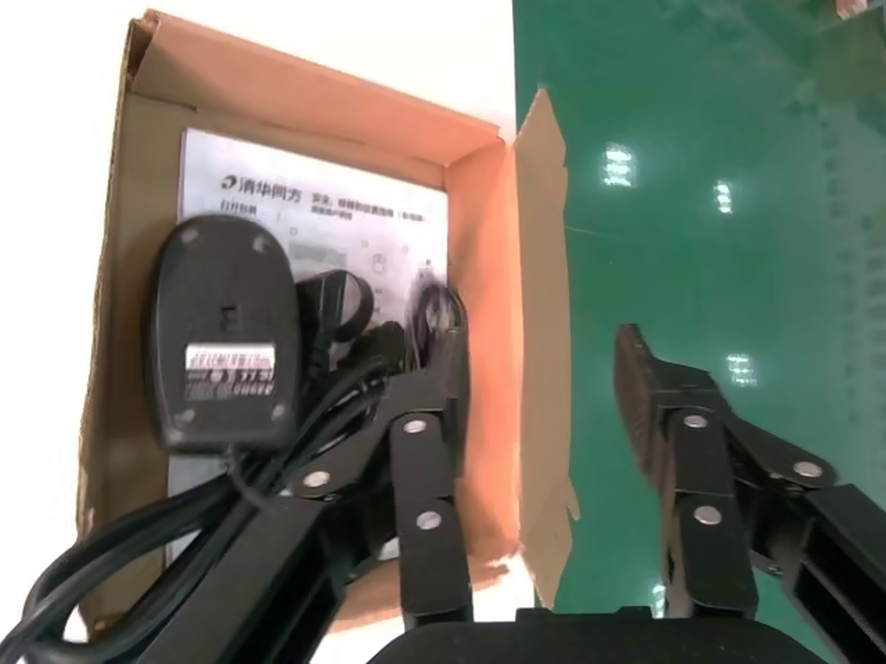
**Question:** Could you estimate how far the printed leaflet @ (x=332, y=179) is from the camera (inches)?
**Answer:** 12.0 in

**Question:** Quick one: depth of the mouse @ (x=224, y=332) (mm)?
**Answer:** 234 mm

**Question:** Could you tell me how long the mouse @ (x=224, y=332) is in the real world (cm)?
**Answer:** 9.4 cm

